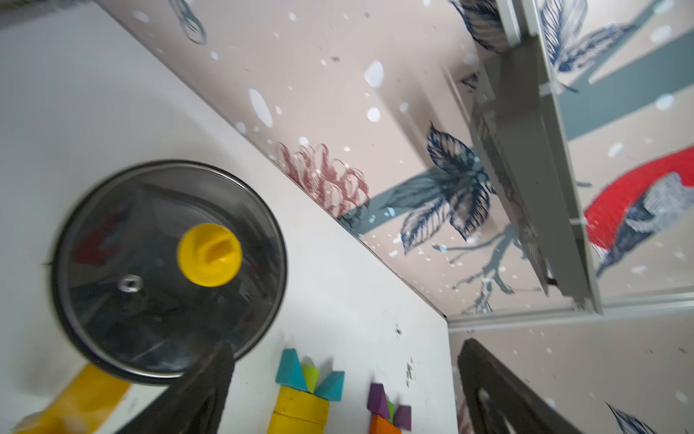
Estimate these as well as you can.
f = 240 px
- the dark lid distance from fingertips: 15.4 cm
